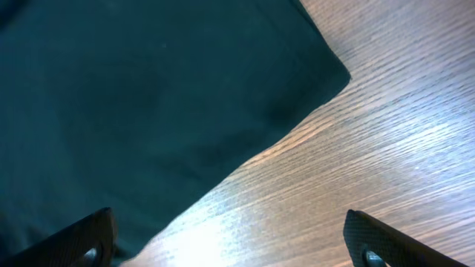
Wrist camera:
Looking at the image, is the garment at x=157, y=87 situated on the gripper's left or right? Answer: The garment is positioned to the gripper's left.
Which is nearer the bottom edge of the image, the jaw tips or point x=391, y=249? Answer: Point x=391, y=249 is closer to the bottom edge than the jaw tips.
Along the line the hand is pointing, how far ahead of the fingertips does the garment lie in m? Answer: Along the tool axis, the garment sits beyond the tool tip by 0.092 metres.
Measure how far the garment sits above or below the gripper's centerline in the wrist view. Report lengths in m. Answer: In the tool frame, the up-or-down offset from the tool line to the garment is 0.030 metres up.
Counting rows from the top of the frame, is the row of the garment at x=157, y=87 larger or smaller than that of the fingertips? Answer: The row number is smaller for the garment at x=157, y=87.
